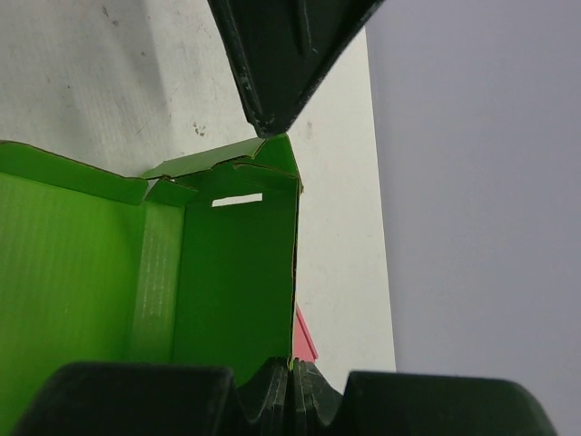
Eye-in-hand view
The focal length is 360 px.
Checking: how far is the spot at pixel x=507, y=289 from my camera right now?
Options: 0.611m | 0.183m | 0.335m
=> 0.611m
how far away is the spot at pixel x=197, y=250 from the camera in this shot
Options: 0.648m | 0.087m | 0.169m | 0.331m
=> 0.169m
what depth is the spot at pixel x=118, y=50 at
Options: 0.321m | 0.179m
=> 0.179m
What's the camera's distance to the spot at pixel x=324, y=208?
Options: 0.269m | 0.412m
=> 0.412m
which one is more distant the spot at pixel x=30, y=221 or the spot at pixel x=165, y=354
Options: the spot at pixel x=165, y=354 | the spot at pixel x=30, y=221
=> the spot at pixel x=165, y=354
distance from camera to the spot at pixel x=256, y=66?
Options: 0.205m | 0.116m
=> 0.116m
